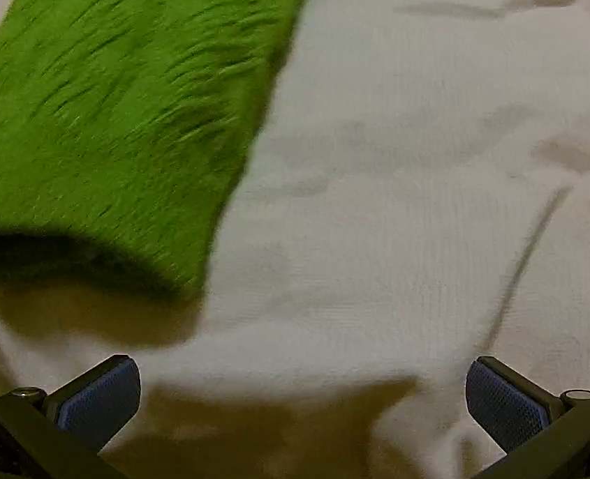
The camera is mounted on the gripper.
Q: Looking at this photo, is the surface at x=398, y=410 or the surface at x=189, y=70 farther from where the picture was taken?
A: The surface at x=189, y=70
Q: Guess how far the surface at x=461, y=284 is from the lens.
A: 18.9 centimetres
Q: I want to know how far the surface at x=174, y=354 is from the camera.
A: 19.2 centimetres
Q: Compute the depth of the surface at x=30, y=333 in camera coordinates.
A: 21.2 centimetres
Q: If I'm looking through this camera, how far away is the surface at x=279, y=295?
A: 19.8 centimetres
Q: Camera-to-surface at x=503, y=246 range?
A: 19.5 centimetres
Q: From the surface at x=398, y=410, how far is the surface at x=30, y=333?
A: 16.2 centimetres
